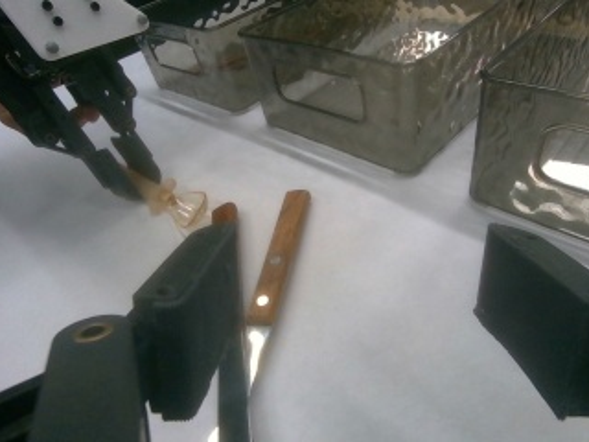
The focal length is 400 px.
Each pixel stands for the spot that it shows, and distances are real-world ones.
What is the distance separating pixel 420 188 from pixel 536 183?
0.071 m

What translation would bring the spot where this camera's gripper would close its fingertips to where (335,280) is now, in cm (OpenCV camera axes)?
(0.5, 2.5, 9.9)

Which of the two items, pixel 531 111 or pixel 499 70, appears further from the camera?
pixel 499 70

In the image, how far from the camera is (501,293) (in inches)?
3.45

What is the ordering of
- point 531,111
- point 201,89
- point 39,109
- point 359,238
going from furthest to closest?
point 201,89 → point 39,109 → point 359,238 → point 531,111

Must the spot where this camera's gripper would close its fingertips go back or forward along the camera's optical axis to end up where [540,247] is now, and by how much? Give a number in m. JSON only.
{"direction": "back", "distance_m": 0.030}

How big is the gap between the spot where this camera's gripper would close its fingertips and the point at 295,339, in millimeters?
95

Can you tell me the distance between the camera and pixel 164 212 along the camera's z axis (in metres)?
0.283

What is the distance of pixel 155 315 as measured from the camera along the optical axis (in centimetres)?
6.7

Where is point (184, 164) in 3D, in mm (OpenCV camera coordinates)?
(-86, -45, 325)

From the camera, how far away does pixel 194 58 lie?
14.19 inches

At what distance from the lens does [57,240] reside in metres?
0.285

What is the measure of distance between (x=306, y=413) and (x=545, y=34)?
0.245 m

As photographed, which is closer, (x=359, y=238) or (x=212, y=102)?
(x=359, y=238)

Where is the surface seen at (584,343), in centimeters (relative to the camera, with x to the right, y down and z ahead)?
(5.0, 2.1, 6.5)

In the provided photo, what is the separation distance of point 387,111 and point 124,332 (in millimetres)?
206

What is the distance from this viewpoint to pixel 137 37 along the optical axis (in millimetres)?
417

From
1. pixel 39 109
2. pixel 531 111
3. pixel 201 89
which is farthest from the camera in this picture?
pixel 201 89

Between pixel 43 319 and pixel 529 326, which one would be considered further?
pixel 43 319

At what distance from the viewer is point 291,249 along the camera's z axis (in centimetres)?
22.0

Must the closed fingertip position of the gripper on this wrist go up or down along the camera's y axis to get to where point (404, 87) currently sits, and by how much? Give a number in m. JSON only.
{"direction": "up", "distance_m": 0.081}

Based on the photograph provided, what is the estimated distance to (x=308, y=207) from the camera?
25.0 cm

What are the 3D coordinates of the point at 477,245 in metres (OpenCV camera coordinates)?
(0.098, 0.013, 0.207)

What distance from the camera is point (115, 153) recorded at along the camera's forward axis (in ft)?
1.173

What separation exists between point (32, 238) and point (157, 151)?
112mm

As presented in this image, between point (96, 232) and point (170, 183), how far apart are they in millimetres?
61

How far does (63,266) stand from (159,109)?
0.657 ft
